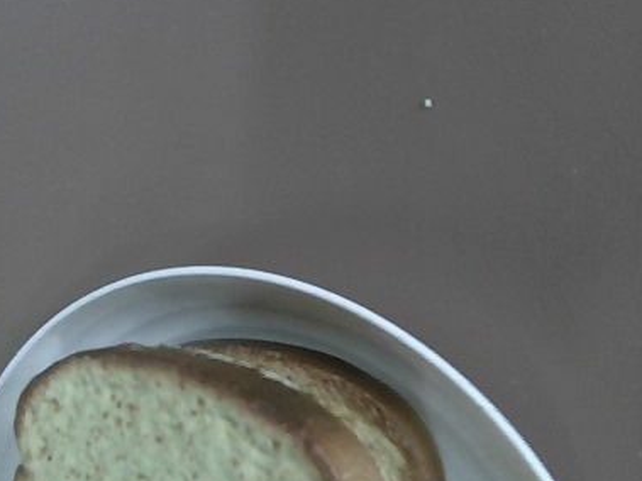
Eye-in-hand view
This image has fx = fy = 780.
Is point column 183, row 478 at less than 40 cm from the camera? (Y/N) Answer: Y.
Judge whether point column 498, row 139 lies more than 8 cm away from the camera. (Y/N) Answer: Y.
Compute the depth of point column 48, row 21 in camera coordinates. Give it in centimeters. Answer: 26.2 cm.
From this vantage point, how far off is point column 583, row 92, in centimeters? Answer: 19.0 cm.
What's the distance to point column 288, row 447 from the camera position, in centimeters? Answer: 16.0 cm.
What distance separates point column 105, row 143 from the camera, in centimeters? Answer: 25.3 cm.
